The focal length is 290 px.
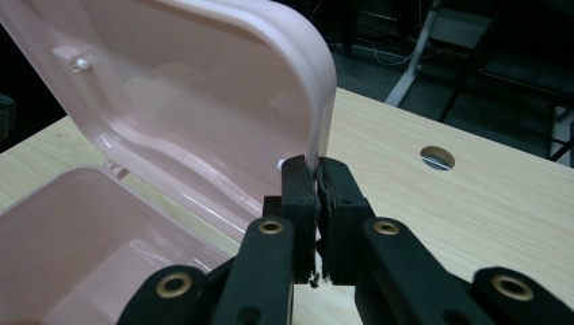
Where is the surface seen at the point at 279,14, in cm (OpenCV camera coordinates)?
(-0.2, -4.5, 8.9)

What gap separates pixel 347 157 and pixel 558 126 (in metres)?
1.602

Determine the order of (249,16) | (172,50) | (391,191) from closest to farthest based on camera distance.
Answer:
1. (249,16)
2. (172,50)
3. (391,191)

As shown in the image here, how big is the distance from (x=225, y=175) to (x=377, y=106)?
0.388m

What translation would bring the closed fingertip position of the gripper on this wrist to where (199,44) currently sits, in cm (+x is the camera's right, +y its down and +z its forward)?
(-5.2, -6.7, 3.3)

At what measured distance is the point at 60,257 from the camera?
27.0cm

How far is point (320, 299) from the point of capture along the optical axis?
0.302 m

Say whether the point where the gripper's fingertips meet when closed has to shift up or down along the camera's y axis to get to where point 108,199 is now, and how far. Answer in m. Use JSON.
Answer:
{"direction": "down", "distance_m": 0.026}

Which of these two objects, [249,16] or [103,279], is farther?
[103,279]

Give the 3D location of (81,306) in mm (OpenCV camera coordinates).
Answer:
(-202, 143, 289)

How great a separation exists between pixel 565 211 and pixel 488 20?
1318 millimetres

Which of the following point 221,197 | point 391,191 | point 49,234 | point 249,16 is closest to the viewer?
point 249,16

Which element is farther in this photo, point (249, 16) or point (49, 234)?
point (49, 234)

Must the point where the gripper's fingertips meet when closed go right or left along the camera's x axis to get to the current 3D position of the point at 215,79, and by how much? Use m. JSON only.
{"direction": "left", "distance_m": 0.047}

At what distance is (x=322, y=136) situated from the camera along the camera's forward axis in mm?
100

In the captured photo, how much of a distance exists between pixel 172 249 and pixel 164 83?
7.79 inches

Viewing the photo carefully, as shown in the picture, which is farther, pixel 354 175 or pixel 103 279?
pixel 354 175

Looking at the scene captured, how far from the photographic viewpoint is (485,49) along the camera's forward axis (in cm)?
106.9

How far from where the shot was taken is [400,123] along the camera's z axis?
0.485 m

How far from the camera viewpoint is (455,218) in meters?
0.368

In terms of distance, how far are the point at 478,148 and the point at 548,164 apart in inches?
3.83

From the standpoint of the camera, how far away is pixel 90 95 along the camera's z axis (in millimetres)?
216

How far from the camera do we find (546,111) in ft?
4.997

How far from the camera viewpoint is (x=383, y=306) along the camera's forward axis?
65 mm

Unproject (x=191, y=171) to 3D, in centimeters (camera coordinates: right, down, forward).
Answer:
(-6.6, 0.6, 20.6)

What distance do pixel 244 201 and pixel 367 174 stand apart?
26.2cm

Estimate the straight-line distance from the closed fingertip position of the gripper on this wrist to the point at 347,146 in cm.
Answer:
34.6
